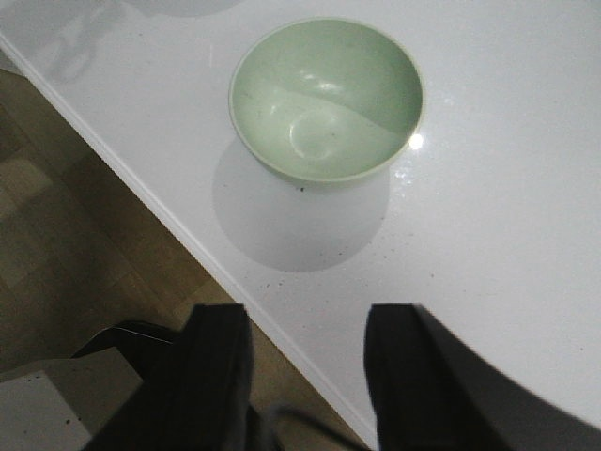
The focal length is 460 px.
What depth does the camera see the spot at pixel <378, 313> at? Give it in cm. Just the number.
10.5
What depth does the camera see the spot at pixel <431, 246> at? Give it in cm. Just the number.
32.8
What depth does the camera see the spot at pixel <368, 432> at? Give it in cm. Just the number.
28.5
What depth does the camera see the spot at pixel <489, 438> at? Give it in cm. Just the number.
6.7
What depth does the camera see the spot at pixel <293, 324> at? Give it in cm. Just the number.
31.3
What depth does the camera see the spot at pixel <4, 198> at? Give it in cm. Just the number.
126.4
